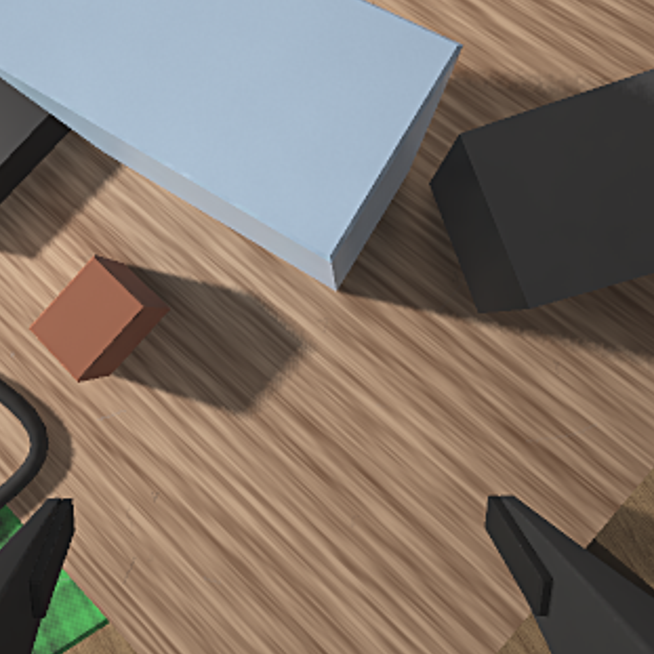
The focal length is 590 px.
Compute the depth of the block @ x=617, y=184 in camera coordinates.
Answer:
That's 14.0 cm.
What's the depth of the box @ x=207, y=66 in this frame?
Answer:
It's roughly 10.3 cm from the lens.
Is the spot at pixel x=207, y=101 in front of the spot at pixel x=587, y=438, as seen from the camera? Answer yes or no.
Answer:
yes
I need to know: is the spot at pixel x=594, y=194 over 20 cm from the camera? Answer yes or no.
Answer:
no
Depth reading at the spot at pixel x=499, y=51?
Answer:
Roughly 19.1 cm from the viewpoint.
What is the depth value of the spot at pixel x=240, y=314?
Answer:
Somewhere near 19.3 cm.
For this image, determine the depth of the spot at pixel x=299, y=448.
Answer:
19.3 cm from the camera.
